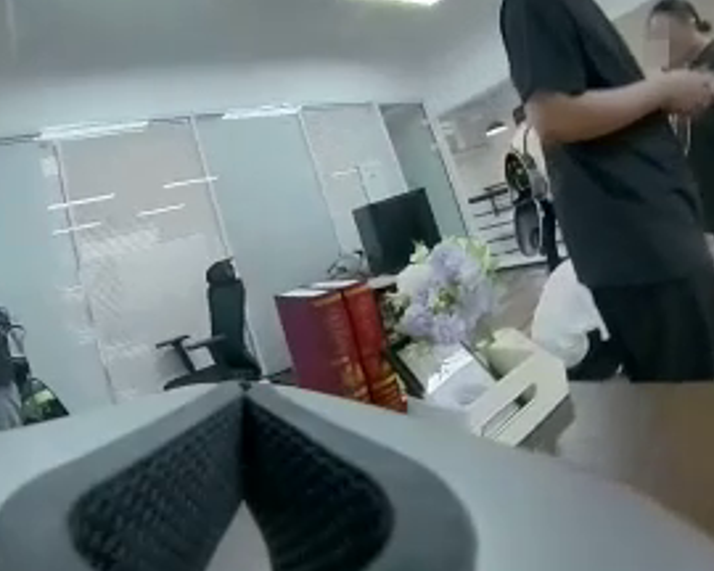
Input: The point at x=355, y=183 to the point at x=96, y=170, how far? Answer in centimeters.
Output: approx 244.4 cm
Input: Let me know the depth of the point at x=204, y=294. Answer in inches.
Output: 115.0 in, roughly.
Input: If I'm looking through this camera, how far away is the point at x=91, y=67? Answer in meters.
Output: Roughly 2.325 m from the viewpoint.
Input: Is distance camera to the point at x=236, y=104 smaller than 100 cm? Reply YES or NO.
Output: NO
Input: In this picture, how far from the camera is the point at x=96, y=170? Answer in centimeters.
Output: Estimated at 242.5 cm.
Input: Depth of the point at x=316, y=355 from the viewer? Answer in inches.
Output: Roughly 26.5 in.
